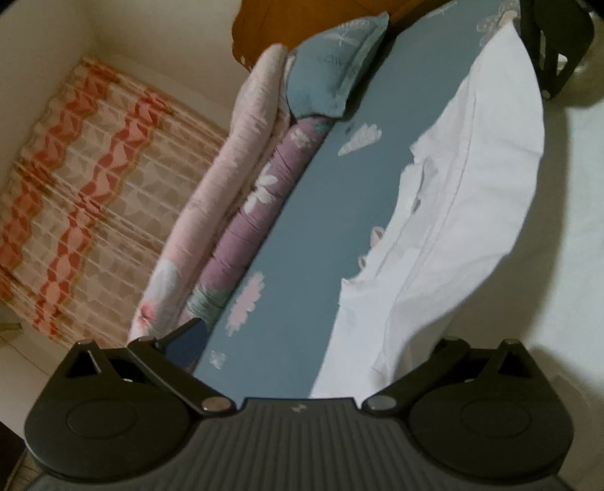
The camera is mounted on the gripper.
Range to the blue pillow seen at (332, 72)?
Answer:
587 mm
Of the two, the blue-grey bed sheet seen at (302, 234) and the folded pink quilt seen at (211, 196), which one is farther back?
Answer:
The folded pink quilt
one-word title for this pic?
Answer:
Bedroom
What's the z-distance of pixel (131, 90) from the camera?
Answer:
1823 mm
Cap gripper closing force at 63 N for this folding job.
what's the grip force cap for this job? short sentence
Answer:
The grip force is capped at 63 N.
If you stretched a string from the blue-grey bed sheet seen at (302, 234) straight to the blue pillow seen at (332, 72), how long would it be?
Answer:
440 mm
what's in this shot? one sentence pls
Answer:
A tilted view over a black gripper shows a bed with a blue-grey flower-patterned sheet, folded quilts, a pillow and a piece of white fabric, with a patterned curtain behind.
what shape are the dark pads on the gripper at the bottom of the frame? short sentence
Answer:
They are rounded, roughly disc-shaped pads.
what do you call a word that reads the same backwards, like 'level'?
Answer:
a palindrome
